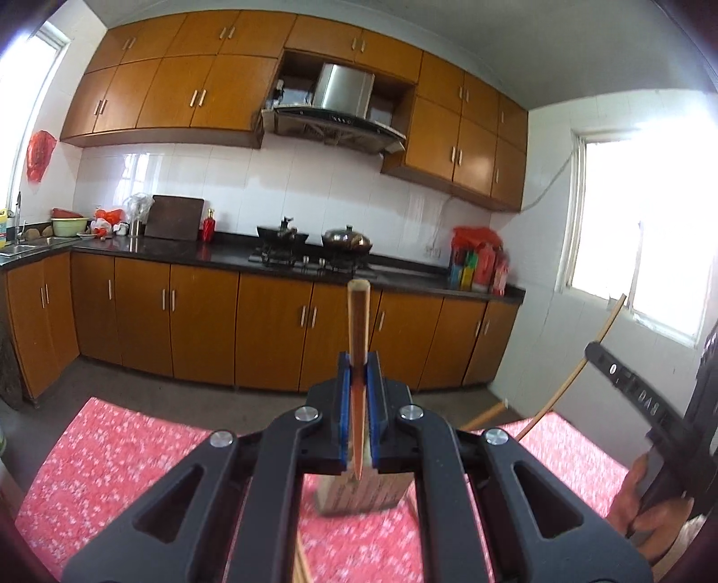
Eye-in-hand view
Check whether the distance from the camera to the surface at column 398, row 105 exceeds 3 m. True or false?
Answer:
false
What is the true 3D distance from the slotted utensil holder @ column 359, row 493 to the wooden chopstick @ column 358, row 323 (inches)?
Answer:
12.6 in
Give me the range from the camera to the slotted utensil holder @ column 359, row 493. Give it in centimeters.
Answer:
29.4 cm
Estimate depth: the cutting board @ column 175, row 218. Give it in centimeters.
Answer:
149.0 cm
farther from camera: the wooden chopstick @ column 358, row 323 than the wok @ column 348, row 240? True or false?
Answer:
false
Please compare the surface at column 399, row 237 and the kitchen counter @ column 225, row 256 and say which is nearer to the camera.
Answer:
the kitchen counter @ column 225, row 256
